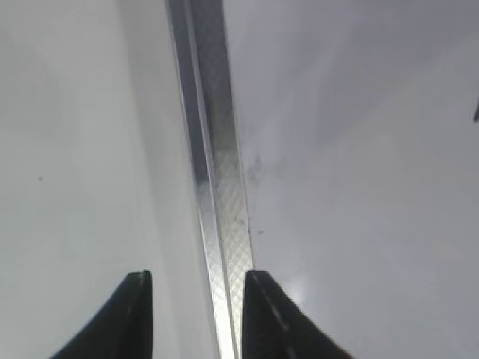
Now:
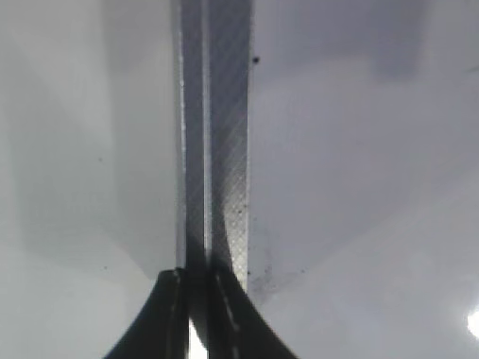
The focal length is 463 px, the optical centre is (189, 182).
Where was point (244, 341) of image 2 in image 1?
on the gripper
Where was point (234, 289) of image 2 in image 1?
on the gripper
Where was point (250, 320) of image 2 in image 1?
on the gripper
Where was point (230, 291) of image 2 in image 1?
on the gripper
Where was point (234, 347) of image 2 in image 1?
on the gripper
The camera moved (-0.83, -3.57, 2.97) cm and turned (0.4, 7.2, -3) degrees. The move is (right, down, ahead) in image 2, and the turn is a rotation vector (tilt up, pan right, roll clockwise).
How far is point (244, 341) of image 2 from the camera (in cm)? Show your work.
Same point in image 1: it moves with the camera, so can't triangulate
Depth ~ 8.3 cm
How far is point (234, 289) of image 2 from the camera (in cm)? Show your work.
Same point in image 1: it moves with the camera, so can't triangulate
Depth ~ 10.3 cm
